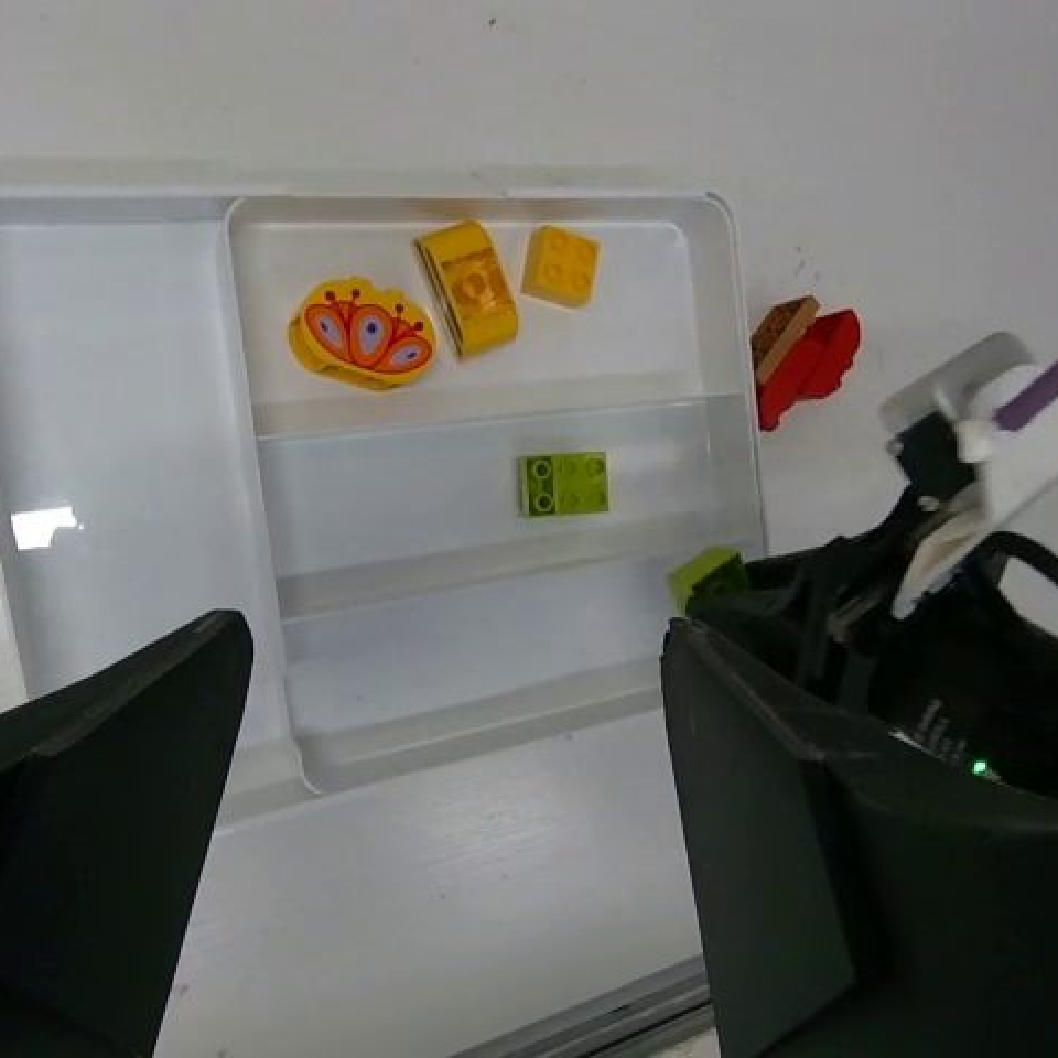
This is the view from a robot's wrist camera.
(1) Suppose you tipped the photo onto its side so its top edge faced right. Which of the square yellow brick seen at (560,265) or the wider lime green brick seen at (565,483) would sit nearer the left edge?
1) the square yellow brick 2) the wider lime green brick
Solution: 2)
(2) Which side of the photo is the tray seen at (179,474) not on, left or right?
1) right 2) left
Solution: 1)
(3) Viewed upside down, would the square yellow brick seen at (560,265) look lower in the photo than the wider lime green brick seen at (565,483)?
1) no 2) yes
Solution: 2)
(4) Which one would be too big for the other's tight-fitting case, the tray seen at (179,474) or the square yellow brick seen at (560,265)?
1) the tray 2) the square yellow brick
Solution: 1)
